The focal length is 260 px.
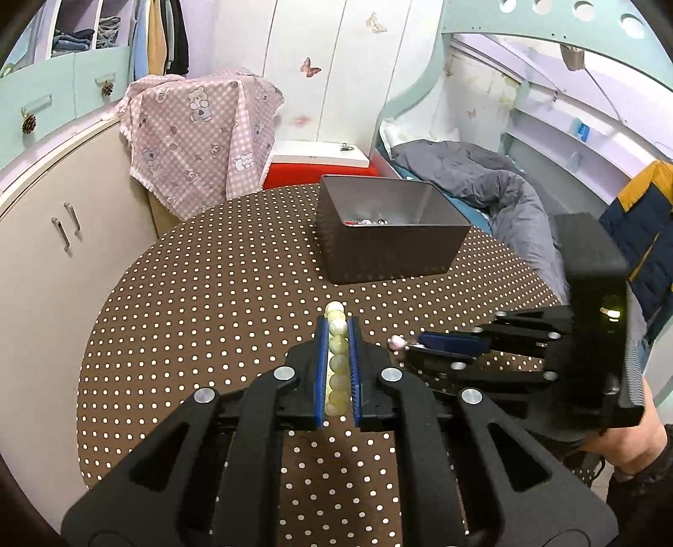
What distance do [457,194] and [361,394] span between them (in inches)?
49.17

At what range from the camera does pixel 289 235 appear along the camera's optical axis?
28.4 centimetres

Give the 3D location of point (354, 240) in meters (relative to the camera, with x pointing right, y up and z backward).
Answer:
(0.014, 0.016, -0.210)

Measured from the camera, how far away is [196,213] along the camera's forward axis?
3.000ft

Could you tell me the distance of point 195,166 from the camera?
0.808m

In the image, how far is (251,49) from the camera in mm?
1056

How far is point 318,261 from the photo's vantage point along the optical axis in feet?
0.855

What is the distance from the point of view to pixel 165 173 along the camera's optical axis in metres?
0.796

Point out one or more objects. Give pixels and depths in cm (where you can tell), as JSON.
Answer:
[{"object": "round table", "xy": [202, 302], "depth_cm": 19.9}, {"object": "grey duvet", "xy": [496, 189], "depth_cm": 98.2}, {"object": "dark brown box", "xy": [391, 248], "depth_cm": 22.6}, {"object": "pale green bead bracelet", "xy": [338, 361]}, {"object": "pink checked cloth", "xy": [198, 134], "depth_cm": 74.2}, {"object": "cream cabinet", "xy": [50, 251]}]

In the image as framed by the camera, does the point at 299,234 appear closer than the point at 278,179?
Yes

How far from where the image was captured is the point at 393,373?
7.8cm

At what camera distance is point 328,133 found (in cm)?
153.1

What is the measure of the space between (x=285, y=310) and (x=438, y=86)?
6.040 feet

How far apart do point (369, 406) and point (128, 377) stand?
18.3cm

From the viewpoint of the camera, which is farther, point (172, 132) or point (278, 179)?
point (278, 179)

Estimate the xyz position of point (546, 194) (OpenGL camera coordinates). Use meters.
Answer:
(1.139, 0.360, -1.044)

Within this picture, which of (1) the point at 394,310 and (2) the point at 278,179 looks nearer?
(1) the point at 394,310

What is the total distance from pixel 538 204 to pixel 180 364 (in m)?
1.139
